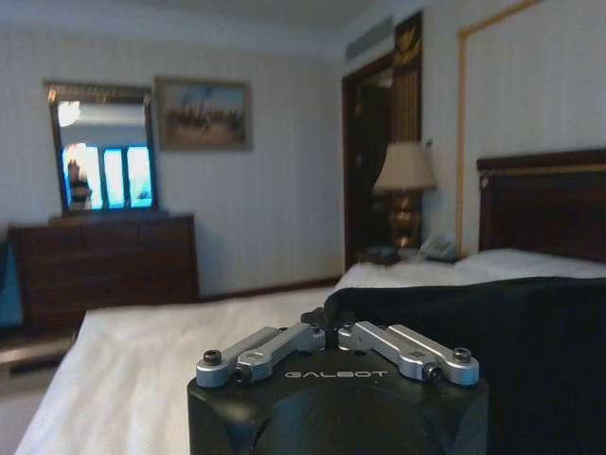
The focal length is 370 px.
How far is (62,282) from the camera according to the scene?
8.144 feet

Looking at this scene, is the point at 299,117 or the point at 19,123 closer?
the point at 19,123

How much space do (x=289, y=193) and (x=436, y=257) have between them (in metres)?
1.704

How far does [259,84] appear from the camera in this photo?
332.2 centimetres

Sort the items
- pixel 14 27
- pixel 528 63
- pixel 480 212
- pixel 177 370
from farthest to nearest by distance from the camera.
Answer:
1. pixel 14 27
2. pixel 480 212
3. pixel 528 63
4. pixel 177 370

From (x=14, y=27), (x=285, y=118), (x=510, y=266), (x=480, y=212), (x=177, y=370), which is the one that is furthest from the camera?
(x=285, y=118)

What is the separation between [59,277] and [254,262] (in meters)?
1.547

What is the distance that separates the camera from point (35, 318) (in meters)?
2.449

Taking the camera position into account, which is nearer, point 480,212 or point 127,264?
point 480,212

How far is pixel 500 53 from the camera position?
206.4 cm

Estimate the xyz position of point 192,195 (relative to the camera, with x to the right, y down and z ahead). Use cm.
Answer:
(-95.4, -31.7, 320.2)

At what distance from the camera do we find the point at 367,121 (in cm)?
352.2

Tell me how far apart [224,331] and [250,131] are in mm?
2485

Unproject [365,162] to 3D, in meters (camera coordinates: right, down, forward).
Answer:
(0.593, -0.670, 3.570)

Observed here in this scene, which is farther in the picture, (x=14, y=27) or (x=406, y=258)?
(x=14, y=27)

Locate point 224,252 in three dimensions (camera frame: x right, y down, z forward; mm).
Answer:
(-712, 180, 3370)

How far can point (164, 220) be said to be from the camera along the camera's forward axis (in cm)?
269.7

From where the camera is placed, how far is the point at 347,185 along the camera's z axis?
3.629m

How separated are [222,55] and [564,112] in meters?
2.562

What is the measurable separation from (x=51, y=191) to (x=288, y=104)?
2.061 meters

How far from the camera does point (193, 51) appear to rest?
3068 millimetres

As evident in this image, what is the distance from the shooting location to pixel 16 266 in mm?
2373

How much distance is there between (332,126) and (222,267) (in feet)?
5.641
